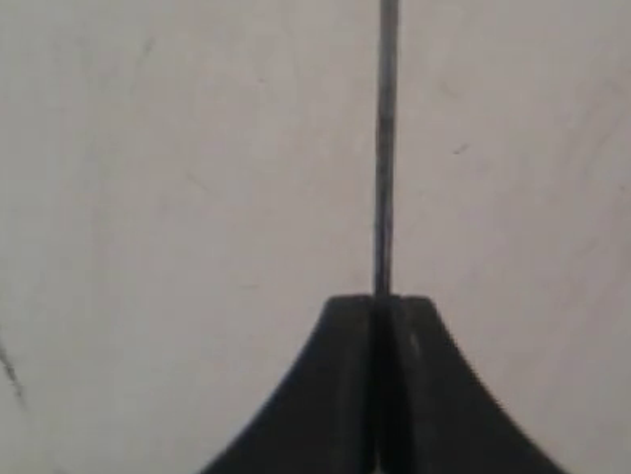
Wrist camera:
(1) camera to pixel <113, 230> distance pls
Use m. Format: JSON
Solution: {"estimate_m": 0.224}
(2) Who is nearer to the camera, pixel <145, 73> or pixel <95, 392>? Format: JSON
Solution: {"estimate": "pixel <145, 73>"}
(3) Out of pixel <424, 392> and pixel <28, 195>, which one is the farther away? Format: JSON
Solution: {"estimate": "pixel <28, 195>"}
(4) Pixel <20, 44> is less than 0.35 meters from camera, true? Format: JSON
Solution: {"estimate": true}
(5) What is the distance between the camera and pixel <341, 21> in m? Format: JSON
Solution: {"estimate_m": 0.191}
(6) I'm wondering how far pixel <113, 230> is from pixel <28, 195>. Use m. Format: JSON
Solution: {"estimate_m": 0.024}
